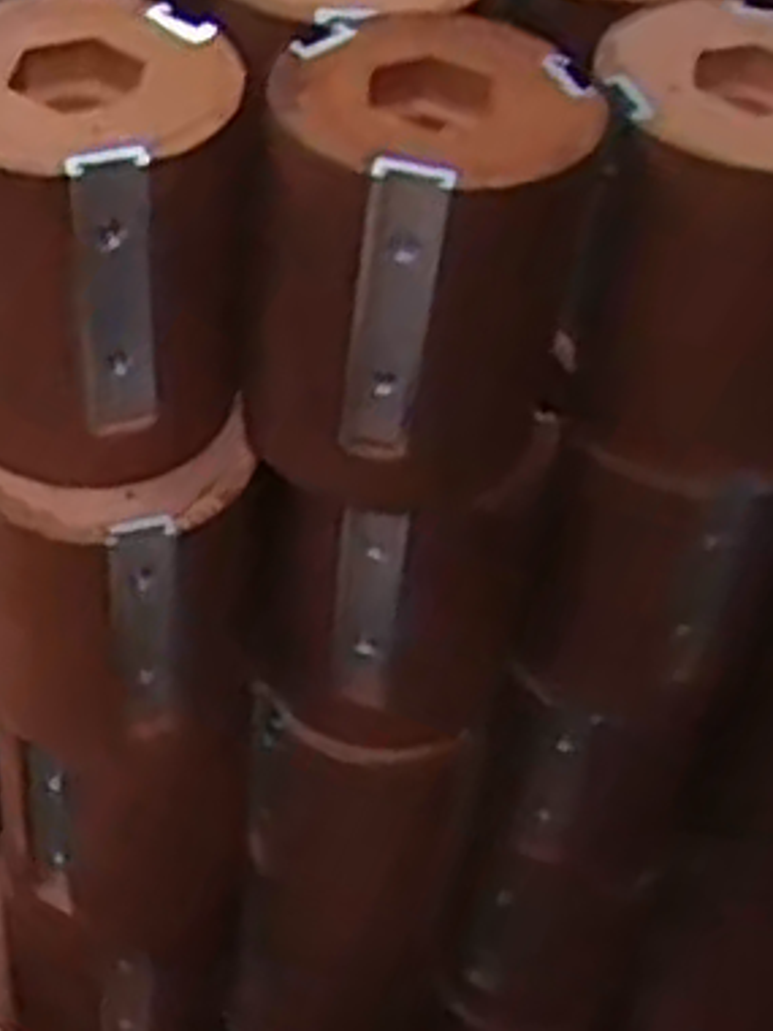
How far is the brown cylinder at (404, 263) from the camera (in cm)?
40.4
